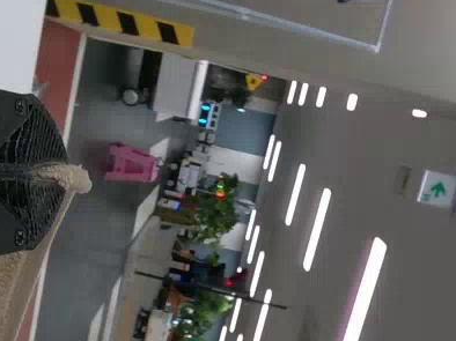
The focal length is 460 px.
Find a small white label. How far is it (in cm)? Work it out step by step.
Location: (438, 192)
Edge pixels: (421, 185), (455, 193)
Size in the image = √((455 − 421)² + (193 − 185)²) = 35 px
True size ≈ 23.3 cm
Distance = focal length × true size / size in the image = 460 × 23.3 / 35 = 306.2 cm
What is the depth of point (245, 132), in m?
10.559
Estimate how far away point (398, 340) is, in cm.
351.0
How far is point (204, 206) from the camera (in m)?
9.583
